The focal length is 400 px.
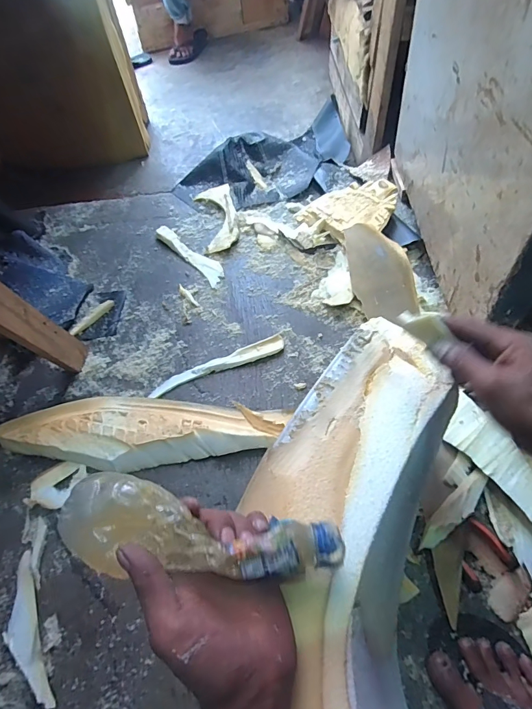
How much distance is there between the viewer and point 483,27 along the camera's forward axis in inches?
20.10

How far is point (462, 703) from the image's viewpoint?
455 mm

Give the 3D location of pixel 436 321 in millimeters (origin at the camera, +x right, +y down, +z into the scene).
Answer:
(149, -29, 354)

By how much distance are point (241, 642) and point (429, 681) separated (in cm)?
37.6

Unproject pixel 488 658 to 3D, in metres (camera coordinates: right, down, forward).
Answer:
(0.262, 0.358, 0.476)

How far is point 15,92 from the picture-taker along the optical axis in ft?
3.559

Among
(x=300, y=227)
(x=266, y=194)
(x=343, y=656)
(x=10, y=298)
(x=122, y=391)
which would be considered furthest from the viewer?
(x=266, y=194)

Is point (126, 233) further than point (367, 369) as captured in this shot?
Yes

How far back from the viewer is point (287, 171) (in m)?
1.007

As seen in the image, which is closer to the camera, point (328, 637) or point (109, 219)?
point (328, 637)

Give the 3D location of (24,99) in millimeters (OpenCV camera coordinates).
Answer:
(-659, -696, 1103)

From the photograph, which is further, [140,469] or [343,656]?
[140,469]

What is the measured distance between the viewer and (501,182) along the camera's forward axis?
0.503 meters

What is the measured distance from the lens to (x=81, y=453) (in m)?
0.659

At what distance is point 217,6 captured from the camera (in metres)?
1.702

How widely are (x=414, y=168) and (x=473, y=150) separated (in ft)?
0.898

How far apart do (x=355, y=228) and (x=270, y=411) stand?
1.363 feet

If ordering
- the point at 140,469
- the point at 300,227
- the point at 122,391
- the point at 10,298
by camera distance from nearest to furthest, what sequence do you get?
1. the point at 10,298
2. the point at 140,469
3. the point at 122,391
4. the point at 300,227

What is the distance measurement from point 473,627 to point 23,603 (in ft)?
1.960

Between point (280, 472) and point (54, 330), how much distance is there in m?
0.502

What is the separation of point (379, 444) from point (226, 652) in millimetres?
226

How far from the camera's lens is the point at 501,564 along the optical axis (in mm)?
541

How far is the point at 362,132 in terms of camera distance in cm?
114.2
